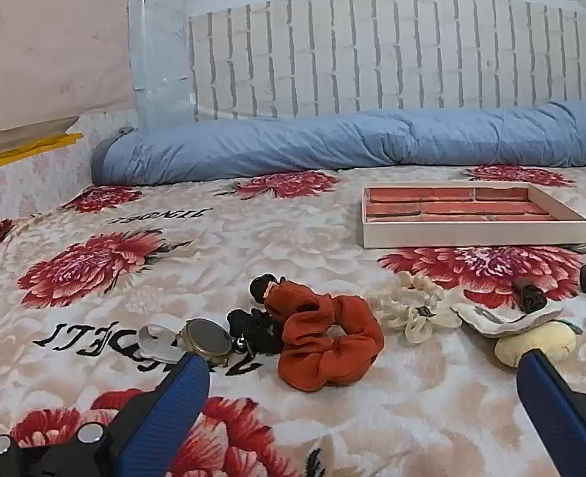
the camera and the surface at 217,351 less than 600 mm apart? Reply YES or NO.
YES

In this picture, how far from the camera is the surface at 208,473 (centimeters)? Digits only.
17.9

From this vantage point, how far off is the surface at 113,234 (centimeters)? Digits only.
67.3

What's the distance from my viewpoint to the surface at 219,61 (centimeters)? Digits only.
136.9

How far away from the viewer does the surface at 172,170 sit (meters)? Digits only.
1.077

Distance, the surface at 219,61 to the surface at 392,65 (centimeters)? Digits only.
67.8

